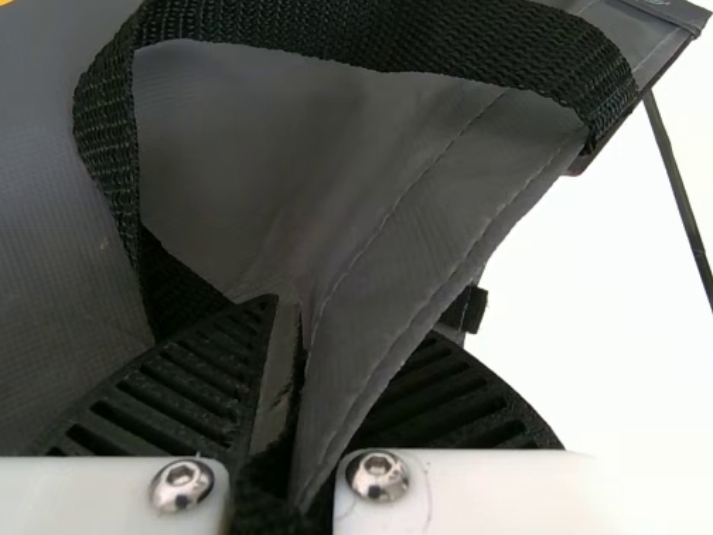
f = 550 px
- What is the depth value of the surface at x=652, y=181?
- Seen from the camera, the surface at x=652, y=181 lies at a depth of 48.2 cm.
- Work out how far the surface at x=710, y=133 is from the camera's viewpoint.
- Relative to the camera, the surface at x=710, y=133 sits at a depth of 53.4 cm.
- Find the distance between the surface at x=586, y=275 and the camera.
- The camera is separated from the surface at x=586, y=275 by 42.3 cm.
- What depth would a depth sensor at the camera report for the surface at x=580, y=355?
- The distance from the camera to the surface at x=580, y=355 is 40.3 cm.
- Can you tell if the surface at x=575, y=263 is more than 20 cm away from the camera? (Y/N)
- Y
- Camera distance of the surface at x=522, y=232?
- The surface at x=522, y=232 appears at a camera distance of 40.5 cm.
